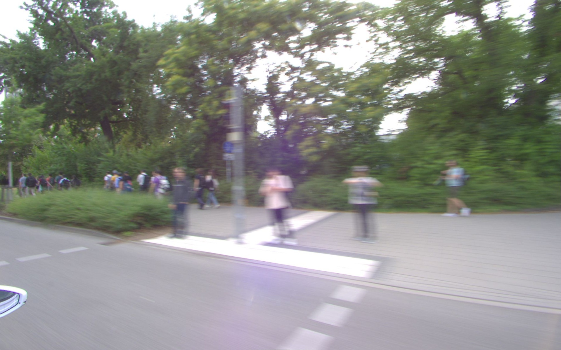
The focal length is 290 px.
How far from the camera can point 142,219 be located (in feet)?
26.7

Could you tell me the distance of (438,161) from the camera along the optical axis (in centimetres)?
1096

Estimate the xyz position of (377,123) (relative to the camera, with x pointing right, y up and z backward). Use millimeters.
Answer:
(4344, 2446, -12889)

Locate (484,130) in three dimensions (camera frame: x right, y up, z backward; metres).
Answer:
(9.81, 2.32, -13.83)

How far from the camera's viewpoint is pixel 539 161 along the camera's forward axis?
41.7 ft

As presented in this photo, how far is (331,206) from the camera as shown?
444 inches

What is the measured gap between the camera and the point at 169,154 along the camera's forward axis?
18.9 meters

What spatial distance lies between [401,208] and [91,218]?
33.4ft

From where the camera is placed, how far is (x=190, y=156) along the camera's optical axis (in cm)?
1795

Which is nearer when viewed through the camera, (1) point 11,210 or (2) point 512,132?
(1) point 11,210

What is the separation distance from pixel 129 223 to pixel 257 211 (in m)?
4.92

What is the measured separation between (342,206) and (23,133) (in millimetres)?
13906

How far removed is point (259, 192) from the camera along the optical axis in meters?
13.1

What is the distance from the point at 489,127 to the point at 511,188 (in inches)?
161

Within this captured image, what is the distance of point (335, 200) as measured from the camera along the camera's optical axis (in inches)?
440

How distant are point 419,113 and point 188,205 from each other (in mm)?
13737

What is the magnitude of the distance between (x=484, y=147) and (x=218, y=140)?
14.8m

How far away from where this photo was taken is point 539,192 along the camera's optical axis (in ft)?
36.4

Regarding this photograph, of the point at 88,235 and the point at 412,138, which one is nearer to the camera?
the point at 88,235

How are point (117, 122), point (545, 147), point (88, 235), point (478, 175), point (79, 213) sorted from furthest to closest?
point (117, 122), point (545, 147), point (478, 175), point (79, 213), point (88, 235)

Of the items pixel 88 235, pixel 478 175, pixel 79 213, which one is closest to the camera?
pixel 88 235

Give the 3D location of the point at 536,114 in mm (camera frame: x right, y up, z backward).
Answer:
(13707, 3387, -15373)

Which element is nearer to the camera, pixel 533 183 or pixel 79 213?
pixel 79 213
